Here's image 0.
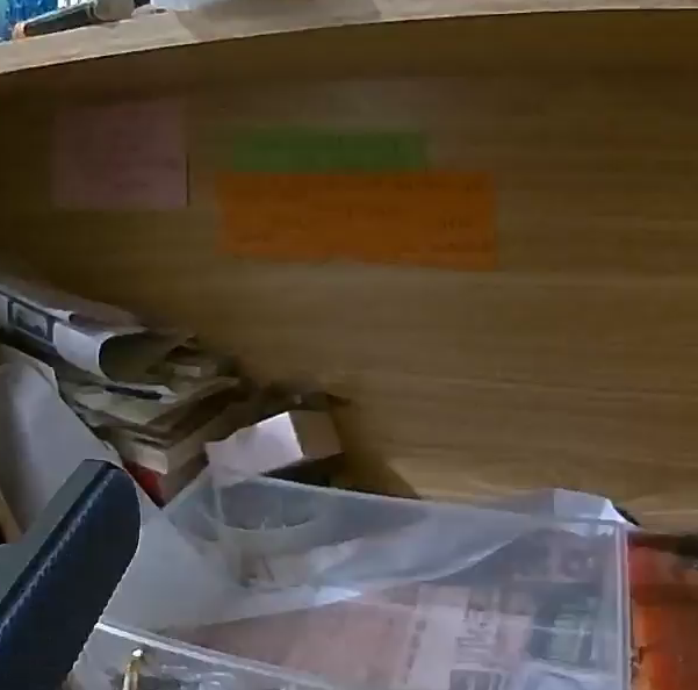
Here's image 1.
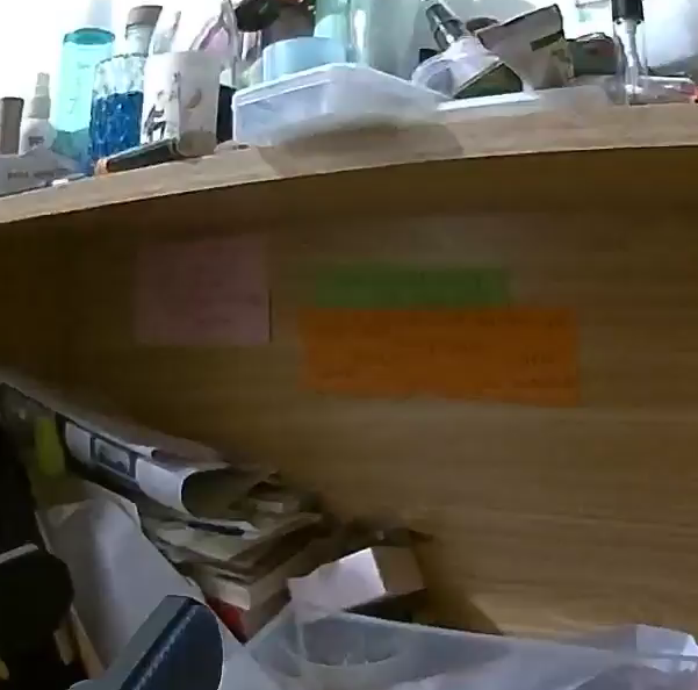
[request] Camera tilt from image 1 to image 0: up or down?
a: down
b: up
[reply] a: down
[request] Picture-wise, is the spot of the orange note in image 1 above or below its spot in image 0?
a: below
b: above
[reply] a: below
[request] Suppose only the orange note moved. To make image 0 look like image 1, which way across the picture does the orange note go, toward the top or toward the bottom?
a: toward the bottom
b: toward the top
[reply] a: toward the bottom
